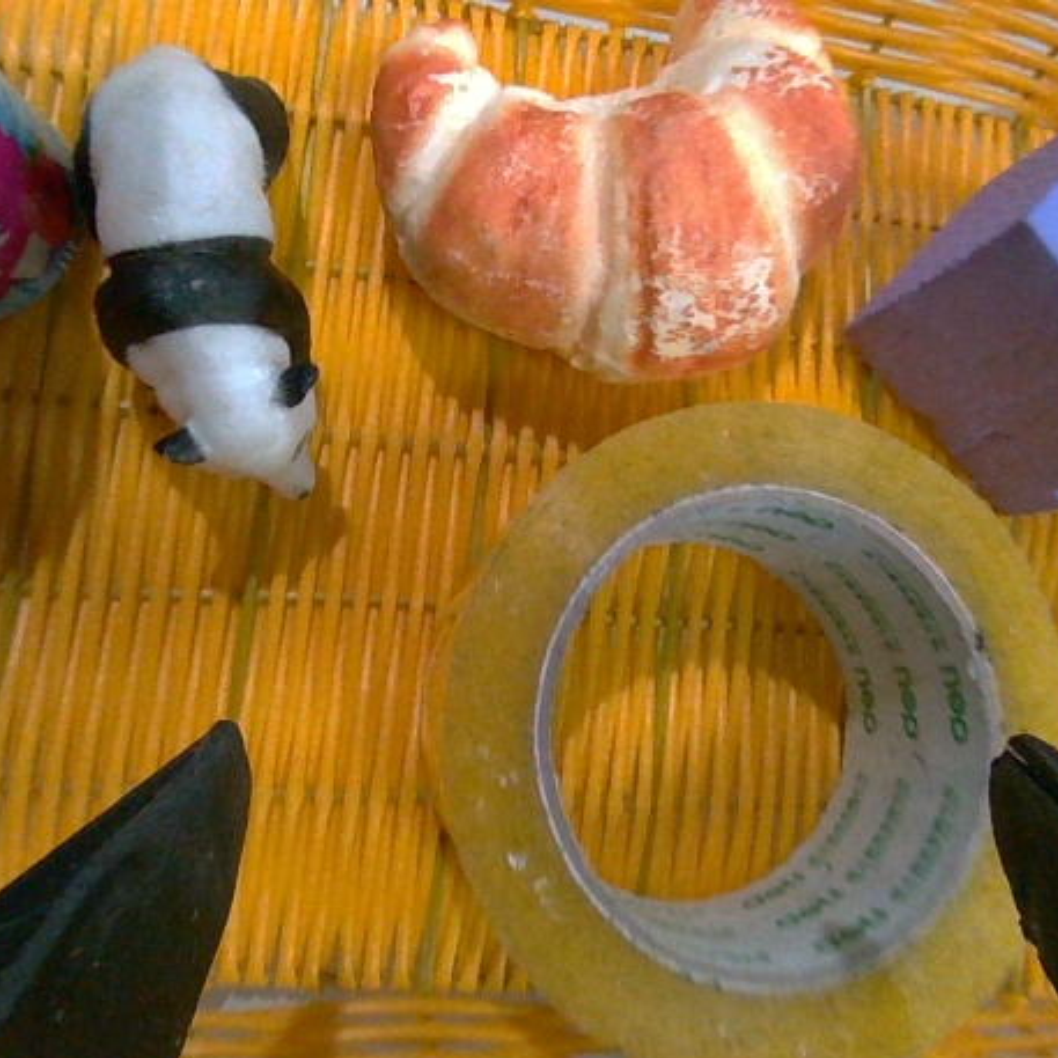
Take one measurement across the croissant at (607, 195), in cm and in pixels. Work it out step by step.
True size ≈ 8.9 cm
Opposite edges: (386, 214), (854, 174)
Size in pixels = sqrt((854 - 386)^2 + (214 - 174)^2) = 470 px
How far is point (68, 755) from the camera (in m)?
0.176
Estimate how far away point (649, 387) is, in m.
0.207
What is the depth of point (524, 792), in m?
0.140
